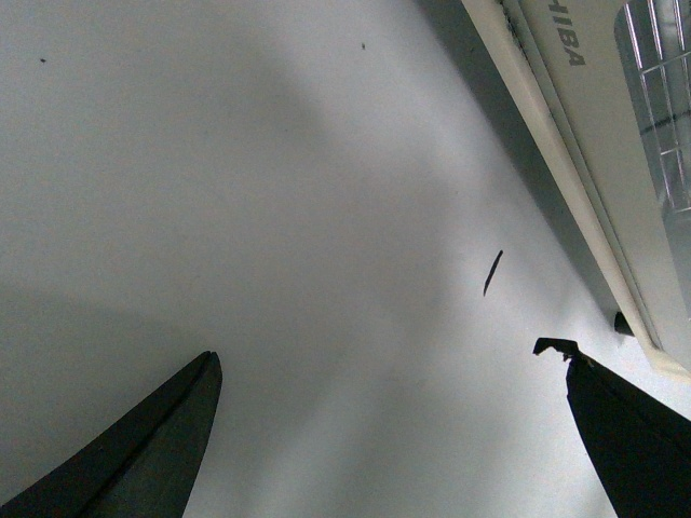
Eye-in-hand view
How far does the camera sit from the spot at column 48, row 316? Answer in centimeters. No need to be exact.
8 cm.
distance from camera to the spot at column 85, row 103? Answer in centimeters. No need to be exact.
8 cm.
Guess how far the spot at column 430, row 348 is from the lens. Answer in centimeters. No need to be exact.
16 cm.
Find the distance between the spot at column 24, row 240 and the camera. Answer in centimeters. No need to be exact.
8 cm.
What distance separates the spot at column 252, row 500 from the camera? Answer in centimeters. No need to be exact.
11 cm.
